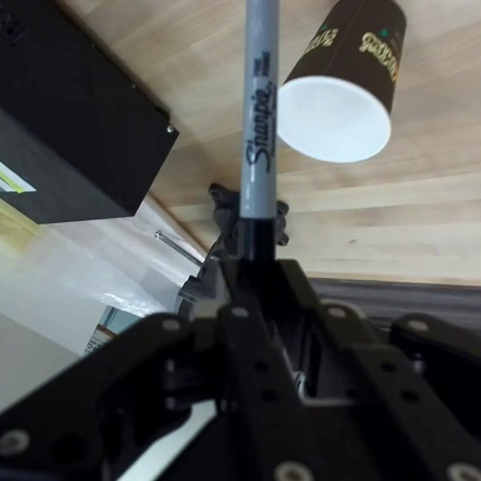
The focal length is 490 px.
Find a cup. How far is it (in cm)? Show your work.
Position in the image: (337, 91)
Edges: (291, 71), (395, 86)
Apparent span = √((395 − 291)² + (86 − 71)²) = 105 px
True span ≈ 7.2 cm
Distance = focal length × true span ÷ apparent span = 490 × 7.2 ÷ 105 = 33.6 cm
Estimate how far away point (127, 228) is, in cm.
94.0
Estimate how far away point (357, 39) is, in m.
0.343
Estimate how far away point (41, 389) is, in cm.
9.7
